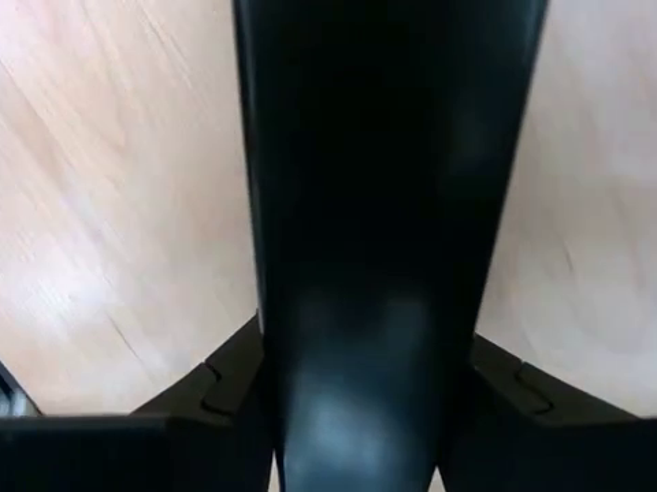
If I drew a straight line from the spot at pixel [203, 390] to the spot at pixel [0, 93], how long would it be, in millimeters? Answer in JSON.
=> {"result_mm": 111}
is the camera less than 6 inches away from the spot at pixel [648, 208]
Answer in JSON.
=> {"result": true}
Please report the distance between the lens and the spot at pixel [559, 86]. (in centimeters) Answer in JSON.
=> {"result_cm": 8.9}
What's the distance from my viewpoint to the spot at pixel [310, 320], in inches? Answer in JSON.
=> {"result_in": 2.6}
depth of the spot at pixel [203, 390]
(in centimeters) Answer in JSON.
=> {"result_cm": 6.4}
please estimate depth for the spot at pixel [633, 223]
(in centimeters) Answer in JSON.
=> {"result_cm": 9.6}
